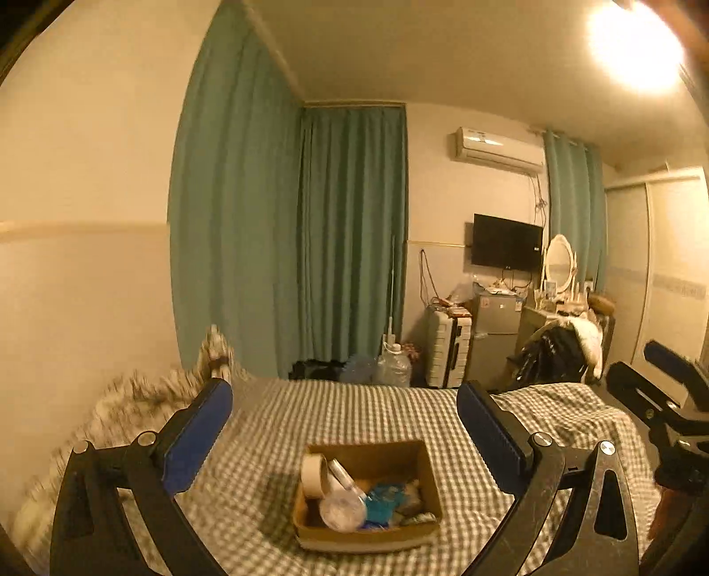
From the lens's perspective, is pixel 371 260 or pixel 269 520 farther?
pixel 371 260

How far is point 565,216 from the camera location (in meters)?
1.853

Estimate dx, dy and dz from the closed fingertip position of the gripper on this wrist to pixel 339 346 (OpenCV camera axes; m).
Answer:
(-0.041, 0.356, 2.327)

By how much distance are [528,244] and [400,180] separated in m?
1.278

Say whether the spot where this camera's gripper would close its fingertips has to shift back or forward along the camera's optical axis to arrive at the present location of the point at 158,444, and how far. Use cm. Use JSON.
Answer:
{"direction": "back", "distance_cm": 7.1}

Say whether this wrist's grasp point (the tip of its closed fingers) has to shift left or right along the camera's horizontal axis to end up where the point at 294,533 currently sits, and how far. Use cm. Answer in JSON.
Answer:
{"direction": "left", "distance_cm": 8.2}

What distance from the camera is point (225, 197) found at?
1087 mm

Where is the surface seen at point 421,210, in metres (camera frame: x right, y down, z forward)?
(0.661, -0.792, 2.161)

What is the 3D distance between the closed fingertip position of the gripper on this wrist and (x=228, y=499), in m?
0.428

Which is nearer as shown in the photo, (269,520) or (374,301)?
(269,520)

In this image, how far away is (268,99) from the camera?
1.328m

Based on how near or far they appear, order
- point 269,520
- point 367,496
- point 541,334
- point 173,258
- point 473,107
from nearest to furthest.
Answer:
1. point 269,520
2. point 367,496
3. point 173,258
4. point 541,334
5. point 473,107

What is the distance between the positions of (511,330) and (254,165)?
83.18 inches

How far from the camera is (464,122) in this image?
6.358 ft

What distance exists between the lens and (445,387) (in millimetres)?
1917

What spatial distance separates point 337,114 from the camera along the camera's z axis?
2099 mm

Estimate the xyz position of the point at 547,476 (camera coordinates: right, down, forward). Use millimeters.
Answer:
(55, 47, 47)

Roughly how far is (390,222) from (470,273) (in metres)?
0.815

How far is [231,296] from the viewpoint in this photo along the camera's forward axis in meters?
1.229

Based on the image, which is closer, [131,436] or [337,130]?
[131,436]

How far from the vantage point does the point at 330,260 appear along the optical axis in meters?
2.331

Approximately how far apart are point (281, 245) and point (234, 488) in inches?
66.61

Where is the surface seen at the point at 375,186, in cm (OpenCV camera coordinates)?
(27.3, -100.8, 218.8)

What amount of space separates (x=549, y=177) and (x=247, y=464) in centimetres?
304.3

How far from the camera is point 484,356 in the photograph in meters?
1.874

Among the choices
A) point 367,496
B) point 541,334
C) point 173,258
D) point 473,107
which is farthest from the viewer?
point 473,107

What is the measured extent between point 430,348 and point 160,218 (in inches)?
76.02
